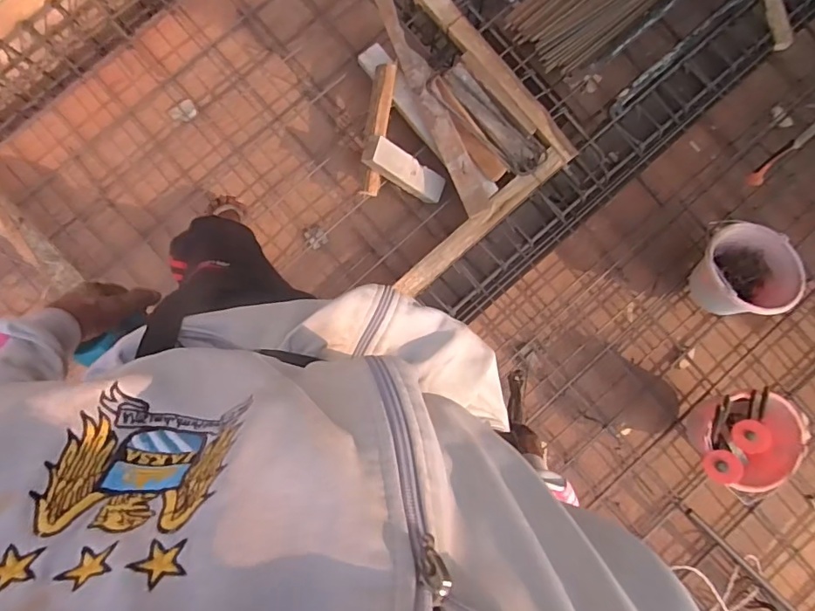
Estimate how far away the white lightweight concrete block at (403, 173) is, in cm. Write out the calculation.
Opposite edges: (364, 143), (441, 196)
Physical size ≈ 25.0 cm
Apparent size = √((441 − 364)² + (196 − 143)²) = 93 px
Focal length ≈ 500 px
Distance = focal length × physical size ÷ apparent size = 500 × 25.0 ÷ 93 = 134.4 cm
